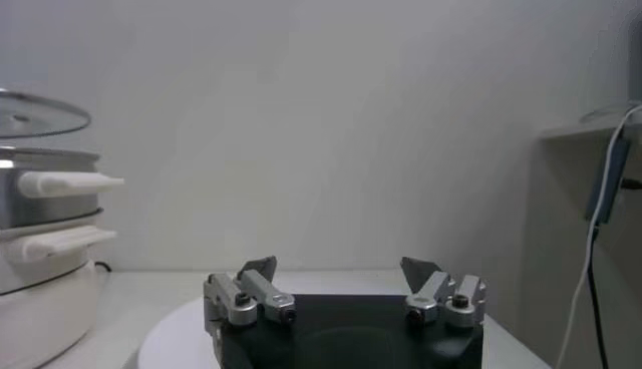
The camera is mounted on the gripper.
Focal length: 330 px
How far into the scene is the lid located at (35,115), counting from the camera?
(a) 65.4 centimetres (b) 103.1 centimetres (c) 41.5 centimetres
a
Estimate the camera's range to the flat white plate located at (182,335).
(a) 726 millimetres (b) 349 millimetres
b
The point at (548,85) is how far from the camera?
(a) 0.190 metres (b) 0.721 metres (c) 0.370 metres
b
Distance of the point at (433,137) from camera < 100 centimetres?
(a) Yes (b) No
a
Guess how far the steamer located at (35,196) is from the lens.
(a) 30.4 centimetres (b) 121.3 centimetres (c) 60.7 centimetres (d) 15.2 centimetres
a
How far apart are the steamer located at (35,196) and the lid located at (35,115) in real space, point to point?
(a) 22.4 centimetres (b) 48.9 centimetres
b
